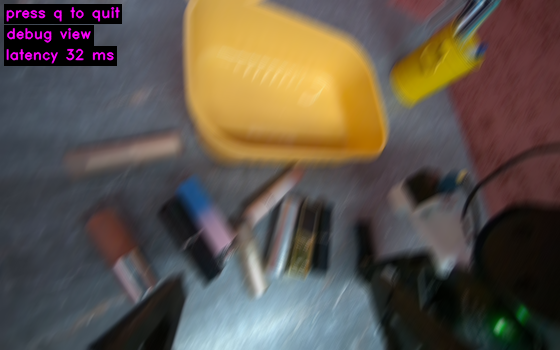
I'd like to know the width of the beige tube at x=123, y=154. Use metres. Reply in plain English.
Width-wise, the beige tube at x=123, y=154 comes in at 0.021 meters.
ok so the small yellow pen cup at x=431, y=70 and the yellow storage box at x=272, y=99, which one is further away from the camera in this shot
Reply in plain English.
Comparing the small yellow pen cup at x=431, y=70 with the yellow storage box at x=272, y=99, the object at greater depth is the small yellow pen cup.
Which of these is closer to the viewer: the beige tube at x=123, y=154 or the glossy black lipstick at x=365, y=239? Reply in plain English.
Of the two, the beige tube at x=123, y=154 and the glossy black lipstick at x=365, y=239, the one nearest the camera is the beige tube.
